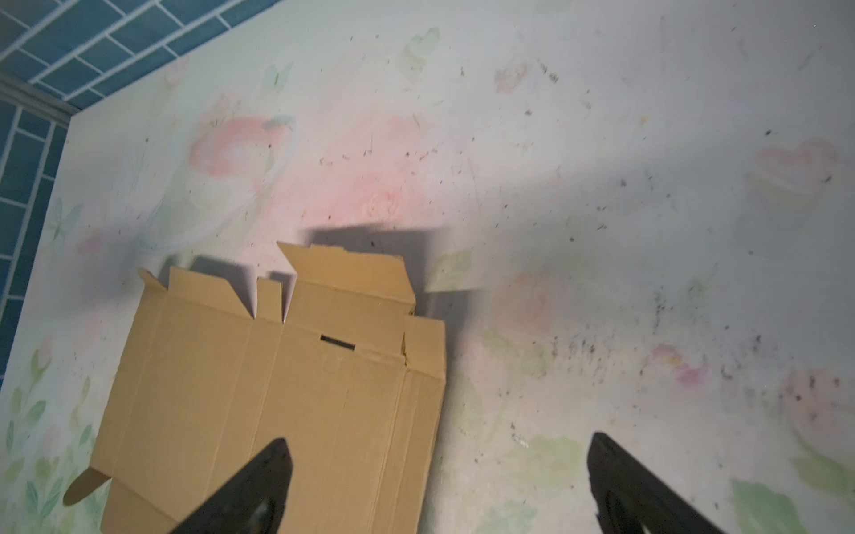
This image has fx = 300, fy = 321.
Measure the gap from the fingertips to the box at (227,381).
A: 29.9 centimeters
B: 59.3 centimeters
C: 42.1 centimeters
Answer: A: 29.9 centimeters
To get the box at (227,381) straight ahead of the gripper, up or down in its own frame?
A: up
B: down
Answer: B: down
